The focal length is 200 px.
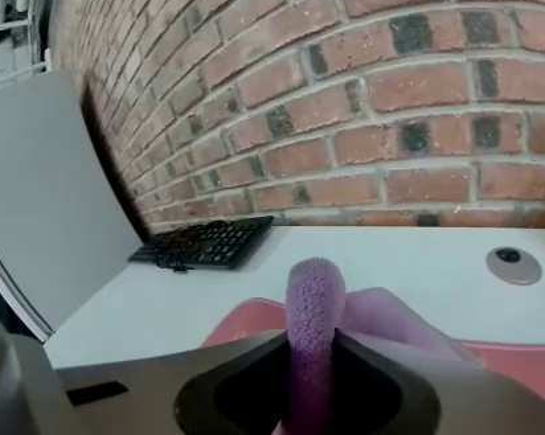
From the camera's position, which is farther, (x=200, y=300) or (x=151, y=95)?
(x=151, y=95)

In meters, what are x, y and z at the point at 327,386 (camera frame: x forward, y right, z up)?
(0.073, 0.022, -0.080)

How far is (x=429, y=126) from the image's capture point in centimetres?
17.0

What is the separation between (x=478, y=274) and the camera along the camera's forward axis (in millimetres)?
117

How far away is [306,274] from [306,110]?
0.753ft

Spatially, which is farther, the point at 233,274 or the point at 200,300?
the point at 233,274

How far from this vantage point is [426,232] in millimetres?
200

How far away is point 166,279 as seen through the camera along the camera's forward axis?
0.345 metres

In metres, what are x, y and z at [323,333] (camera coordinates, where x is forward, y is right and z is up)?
(0.082, 0.022, -0.054)

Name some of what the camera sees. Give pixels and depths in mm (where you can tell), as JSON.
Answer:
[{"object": "small round disc", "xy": [513, 265]}, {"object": "black keyboard", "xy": [207, 239], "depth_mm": 360}, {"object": "purple cloth", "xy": [314, 333], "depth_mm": 82}]

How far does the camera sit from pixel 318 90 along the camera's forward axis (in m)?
0.226

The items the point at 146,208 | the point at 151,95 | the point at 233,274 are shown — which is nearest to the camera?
the point at 233,274

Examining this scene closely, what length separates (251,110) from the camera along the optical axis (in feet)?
0.966

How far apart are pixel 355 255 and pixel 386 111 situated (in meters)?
0.176

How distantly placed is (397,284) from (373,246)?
2.70 inches

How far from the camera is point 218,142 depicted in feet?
1.200

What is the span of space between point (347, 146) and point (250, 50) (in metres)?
0.196

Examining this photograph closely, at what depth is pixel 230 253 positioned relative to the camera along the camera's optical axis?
28.1 cm
